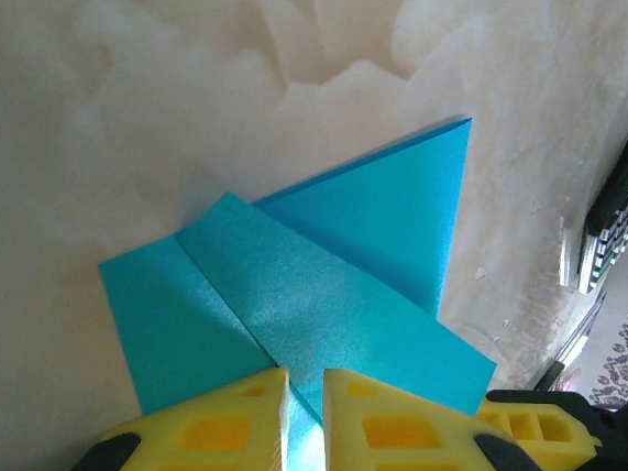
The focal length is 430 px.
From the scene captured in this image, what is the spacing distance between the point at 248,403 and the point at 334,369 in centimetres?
2.2

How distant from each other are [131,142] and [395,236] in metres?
0.068

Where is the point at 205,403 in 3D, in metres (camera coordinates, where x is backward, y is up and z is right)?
(-0.074, -0.029, -0.019)

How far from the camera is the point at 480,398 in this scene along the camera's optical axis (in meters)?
0.125

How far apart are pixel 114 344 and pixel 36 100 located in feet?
0.111

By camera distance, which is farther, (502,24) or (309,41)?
(502,24)

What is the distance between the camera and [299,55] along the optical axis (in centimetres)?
6.6

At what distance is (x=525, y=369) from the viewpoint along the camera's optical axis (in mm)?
342

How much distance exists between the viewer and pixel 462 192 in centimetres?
13.0

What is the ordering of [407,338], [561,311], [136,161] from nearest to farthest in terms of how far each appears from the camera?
[136,161] < [407,338] < [561,311]

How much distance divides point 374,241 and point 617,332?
70.7 centimetres

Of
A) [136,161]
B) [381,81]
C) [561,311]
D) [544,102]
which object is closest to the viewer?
[136,161]

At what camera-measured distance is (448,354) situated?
11.6 centimetres

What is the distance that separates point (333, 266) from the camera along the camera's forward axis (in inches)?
3.47

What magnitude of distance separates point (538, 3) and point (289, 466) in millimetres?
140

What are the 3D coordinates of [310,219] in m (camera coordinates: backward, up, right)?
(-0.081, 0.003, -0.001)

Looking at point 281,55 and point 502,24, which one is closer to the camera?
point 281,55

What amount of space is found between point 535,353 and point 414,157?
0.318m

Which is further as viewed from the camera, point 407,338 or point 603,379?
point 603,379

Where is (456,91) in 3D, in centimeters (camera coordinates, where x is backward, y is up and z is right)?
(-10.6, 3.5, 3.5)

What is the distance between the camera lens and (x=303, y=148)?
0.241 ft

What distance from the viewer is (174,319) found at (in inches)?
2.58

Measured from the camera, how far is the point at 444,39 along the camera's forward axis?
9.4 cm
